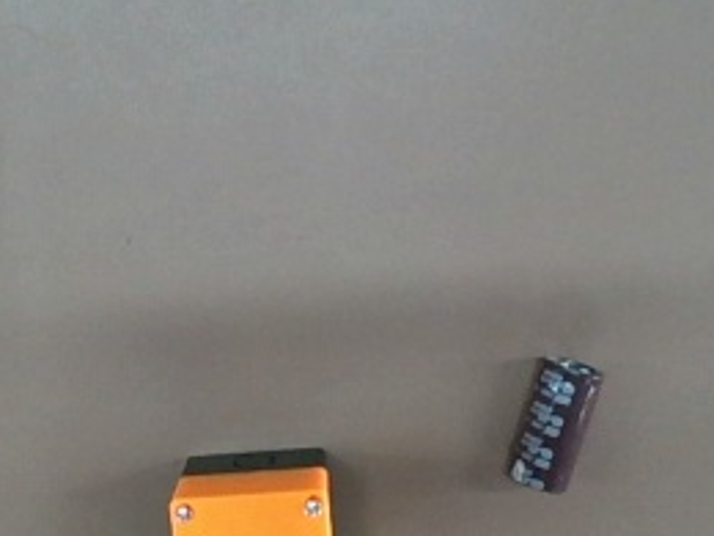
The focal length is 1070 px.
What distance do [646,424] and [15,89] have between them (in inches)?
13.65

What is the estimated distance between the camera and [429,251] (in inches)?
20.34

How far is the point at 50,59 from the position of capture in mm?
496

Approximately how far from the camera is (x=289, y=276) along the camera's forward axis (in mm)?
516

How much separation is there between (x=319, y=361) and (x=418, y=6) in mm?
173

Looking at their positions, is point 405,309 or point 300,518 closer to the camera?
point 300,518

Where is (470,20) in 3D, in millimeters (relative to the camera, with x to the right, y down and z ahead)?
(52, -112, 502)

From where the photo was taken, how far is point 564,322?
0.525 m

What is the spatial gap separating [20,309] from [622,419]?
0.993ft

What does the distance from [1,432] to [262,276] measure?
154 mm

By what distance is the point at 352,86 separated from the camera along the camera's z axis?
0.504 metres

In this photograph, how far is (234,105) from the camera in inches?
19.80

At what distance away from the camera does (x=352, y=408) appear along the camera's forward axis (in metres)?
0.527

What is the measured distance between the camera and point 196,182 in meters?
0.507

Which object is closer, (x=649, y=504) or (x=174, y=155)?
(x=174, y=155)

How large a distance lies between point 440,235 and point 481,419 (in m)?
0.095

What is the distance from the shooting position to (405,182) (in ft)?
1.678

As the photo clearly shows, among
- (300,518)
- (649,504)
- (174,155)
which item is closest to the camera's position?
(300,518)

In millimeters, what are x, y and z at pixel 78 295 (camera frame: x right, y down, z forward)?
(-136, 14, 513)

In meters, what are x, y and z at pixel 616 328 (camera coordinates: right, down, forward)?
(0.126, 0.030, 0.526)

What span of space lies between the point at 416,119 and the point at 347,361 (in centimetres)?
12.0

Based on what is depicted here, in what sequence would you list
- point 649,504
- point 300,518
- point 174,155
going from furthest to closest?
point 649,504 → point 174,155 → point 300,518
